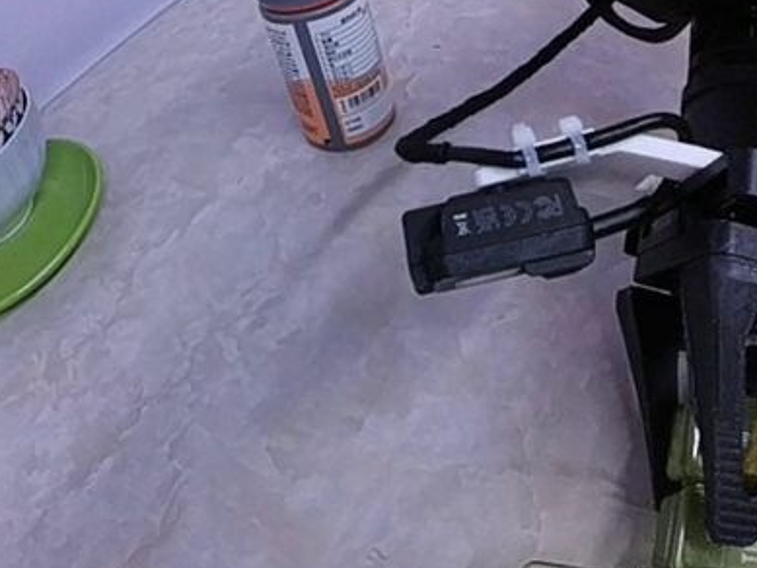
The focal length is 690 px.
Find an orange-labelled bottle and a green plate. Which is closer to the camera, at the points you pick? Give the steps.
Orange-labelled bottle: at (322, 45), depth ≈ 31.4 cm
Green plate: at (30, 249), depth ≈ 37.5 cm
Depths: 31.4 < 37.5
Closer: orange-labelled bottle
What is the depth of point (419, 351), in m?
0.279
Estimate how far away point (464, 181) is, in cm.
33.3
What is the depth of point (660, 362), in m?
0.199
